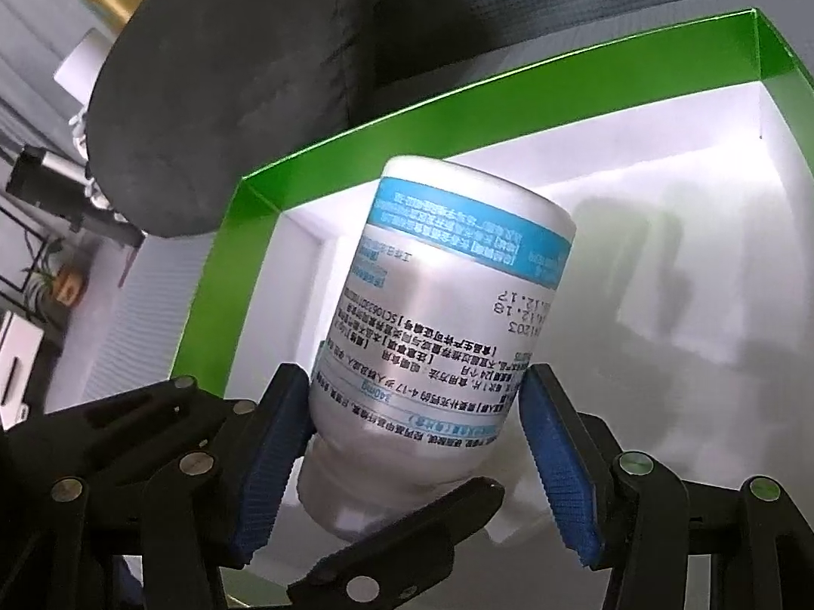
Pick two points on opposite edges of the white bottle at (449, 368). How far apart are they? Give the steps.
True span ~ 4.6 cm
Edges: (330, 325), (517, 393)
Span in pixels = sqrt((517 - 330)**2 + (393 - 325)**2) = 199 px
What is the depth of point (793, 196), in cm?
13.0
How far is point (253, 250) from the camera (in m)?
0.242
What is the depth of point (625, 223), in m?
0.177
